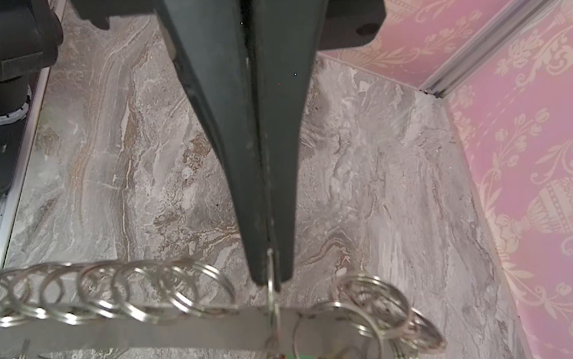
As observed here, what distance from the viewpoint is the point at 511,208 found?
31.63 inches

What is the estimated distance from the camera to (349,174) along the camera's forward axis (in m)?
0.69

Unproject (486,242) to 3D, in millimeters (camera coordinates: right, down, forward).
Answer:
(330, 98, 780)

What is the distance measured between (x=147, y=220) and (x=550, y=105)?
2.213 ft

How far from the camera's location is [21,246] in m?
0.41

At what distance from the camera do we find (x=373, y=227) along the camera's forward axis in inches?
25.96

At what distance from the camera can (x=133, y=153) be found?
0.52 meters

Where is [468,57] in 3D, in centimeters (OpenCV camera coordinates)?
(35.3, -22.6, 91.3)

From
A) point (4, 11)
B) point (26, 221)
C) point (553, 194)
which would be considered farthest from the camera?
point (553, 194)

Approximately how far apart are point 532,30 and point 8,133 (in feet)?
2.79

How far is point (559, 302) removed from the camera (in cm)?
70.6

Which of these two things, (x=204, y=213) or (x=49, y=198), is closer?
(x=49, y=198)

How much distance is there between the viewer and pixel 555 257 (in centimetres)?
72.2

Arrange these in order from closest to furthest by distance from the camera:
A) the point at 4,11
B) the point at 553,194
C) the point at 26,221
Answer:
the point at 4,11
the point at 26,221
the point at 553,194

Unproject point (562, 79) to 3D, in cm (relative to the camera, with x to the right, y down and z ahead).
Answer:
(44.5, -15.4, 76.9)

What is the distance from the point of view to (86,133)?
19.51 inches

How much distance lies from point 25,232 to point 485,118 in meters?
0.80

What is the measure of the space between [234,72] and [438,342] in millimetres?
99

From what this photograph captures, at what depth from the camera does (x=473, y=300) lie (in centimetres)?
69.4

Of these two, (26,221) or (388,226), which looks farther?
(388,226)

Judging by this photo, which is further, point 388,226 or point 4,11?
point 388,226

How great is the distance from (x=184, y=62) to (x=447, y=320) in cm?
63.9

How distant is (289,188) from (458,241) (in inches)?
27.50
